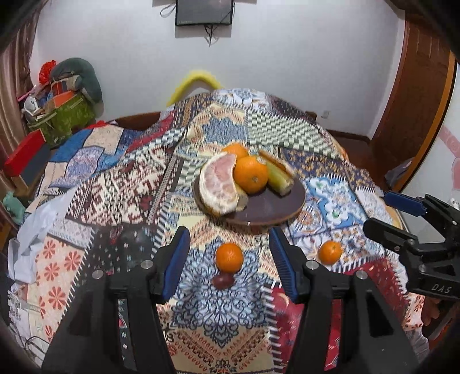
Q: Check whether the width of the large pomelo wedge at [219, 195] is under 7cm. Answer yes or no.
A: Yes
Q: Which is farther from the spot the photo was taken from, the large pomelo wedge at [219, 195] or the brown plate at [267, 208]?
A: Farther: the brown plate
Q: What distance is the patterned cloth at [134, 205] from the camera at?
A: 24.6cm, roughly.
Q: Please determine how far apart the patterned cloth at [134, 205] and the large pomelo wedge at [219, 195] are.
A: Roughly 13.6cm in a straight line.
